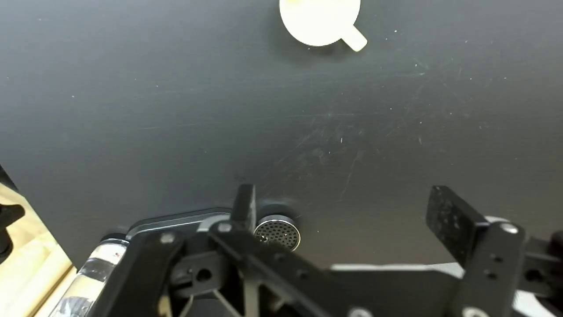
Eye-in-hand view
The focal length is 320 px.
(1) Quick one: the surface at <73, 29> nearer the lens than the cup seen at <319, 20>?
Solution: no
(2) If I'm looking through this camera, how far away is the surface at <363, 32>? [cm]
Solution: Roughly 45.0cm from the viewpoint.
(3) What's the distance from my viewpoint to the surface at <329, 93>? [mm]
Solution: I'd say 498mm.
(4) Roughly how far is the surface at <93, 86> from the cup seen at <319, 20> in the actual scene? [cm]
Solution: Just about 36.7cm.
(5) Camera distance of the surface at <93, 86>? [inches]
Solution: 19.7in.
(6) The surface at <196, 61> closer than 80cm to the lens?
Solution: yes
